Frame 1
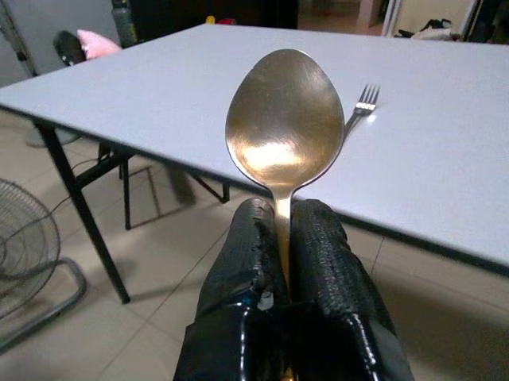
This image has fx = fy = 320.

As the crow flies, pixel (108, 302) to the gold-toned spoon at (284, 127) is 953 mm.
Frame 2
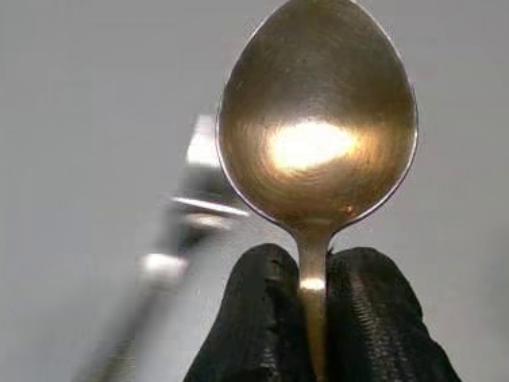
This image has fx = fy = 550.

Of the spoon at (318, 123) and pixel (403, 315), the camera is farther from the spoon at (318, 123).
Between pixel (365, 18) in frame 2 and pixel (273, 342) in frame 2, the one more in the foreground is pixel (273, 342) in frame 2.
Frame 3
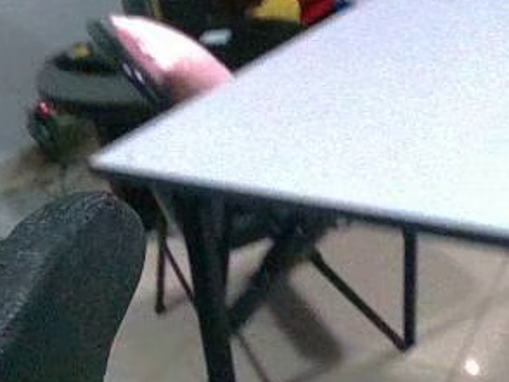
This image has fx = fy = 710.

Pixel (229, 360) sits 719 mm from the camera.
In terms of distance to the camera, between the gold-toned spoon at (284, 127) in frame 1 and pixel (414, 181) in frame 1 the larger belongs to pixel (414, 181) in frame 1.
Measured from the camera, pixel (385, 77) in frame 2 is 118 mm away.
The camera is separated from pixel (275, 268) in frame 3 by 919 mm.
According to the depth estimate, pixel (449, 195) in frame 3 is 485 mm from the camera.
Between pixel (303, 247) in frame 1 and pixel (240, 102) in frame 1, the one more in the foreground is pixel (303, 247) in frame 1.
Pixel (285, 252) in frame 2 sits 100 mm from the camera.
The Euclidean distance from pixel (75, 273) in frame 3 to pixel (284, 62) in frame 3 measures 766 mm.
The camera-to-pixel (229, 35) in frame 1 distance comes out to 833 mm.
